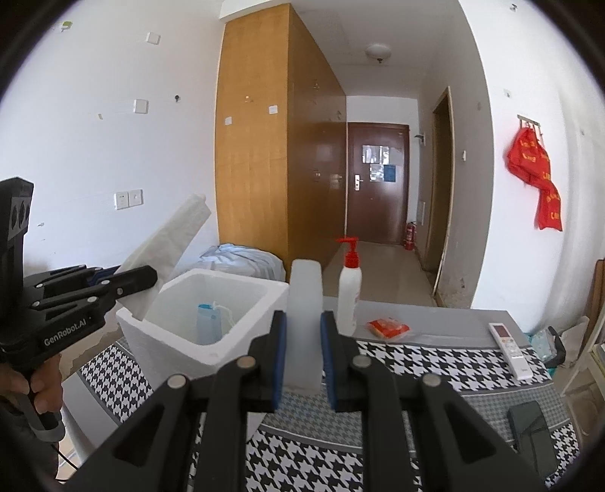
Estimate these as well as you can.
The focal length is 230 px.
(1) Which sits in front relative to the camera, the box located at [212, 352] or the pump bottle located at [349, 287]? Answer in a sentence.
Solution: Between the box located at [212, 352] and the pump bottle located at [349, 287], the one that comes first in depth is the box.
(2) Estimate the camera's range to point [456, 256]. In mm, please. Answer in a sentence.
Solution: Measured from the camera, point [456, 256] is 1542 mm away.
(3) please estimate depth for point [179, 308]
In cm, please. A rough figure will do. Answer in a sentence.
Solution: In camera coordinates, point [179, 308] has a depth of 31 cm.
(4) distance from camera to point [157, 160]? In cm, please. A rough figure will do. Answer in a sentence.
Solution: Point [157, 160] is at a depth of 105 cm.
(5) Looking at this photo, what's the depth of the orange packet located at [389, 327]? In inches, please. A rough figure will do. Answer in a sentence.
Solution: The orange packet located at [389, 327] appears at a camera distance of 17 in.
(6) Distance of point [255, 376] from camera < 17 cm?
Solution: Yes.
